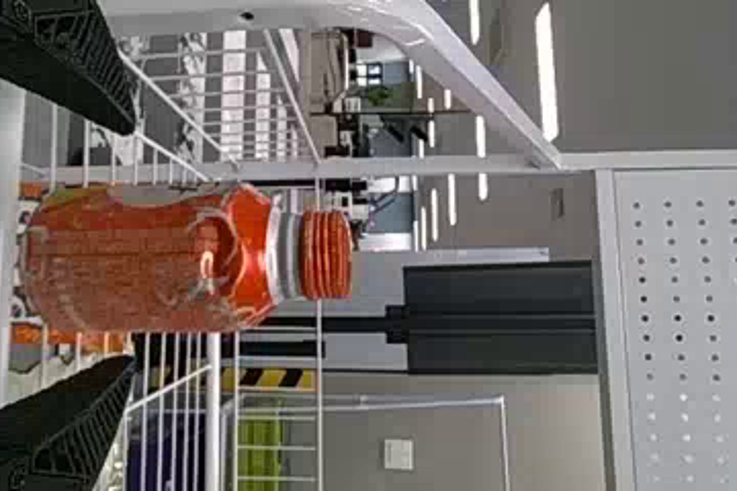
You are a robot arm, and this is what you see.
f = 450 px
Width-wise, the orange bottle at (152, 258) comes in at 55 mm.
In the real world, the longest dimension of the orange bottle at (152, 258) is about 128 mm.
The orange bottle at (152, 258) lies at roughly 165 mm from the camera.
